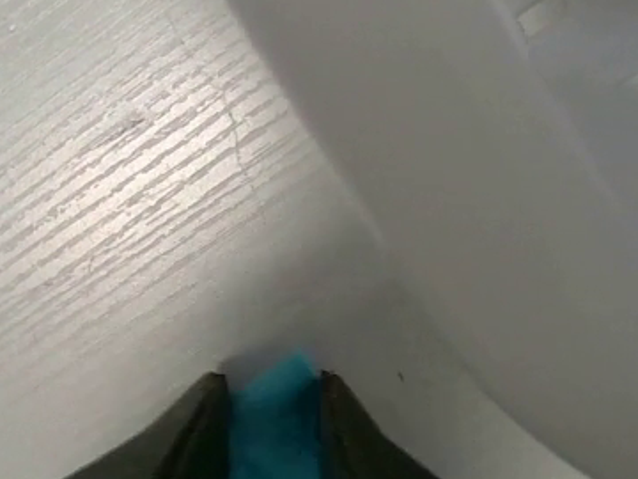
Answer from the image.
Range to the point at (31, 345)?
around 144 mm
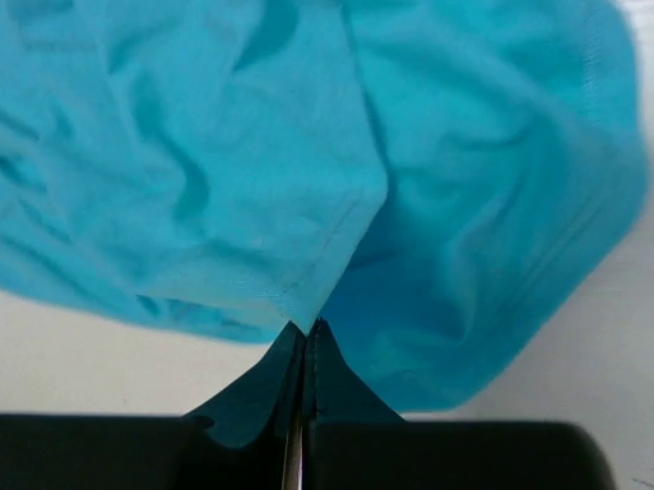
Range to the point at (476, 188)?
around 191 mm
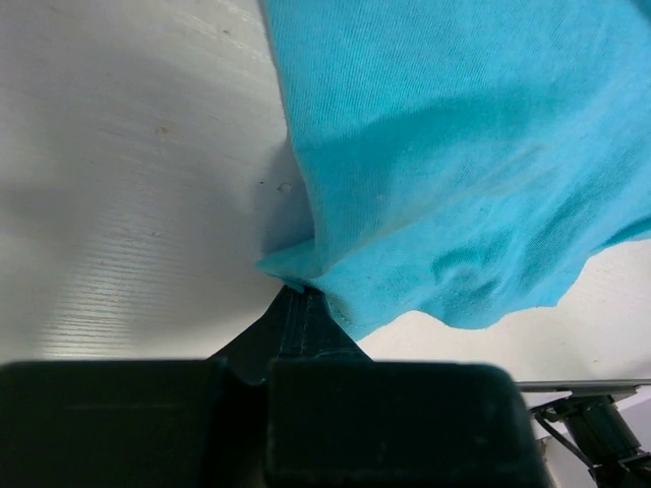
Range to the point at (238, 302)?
around 147 mm
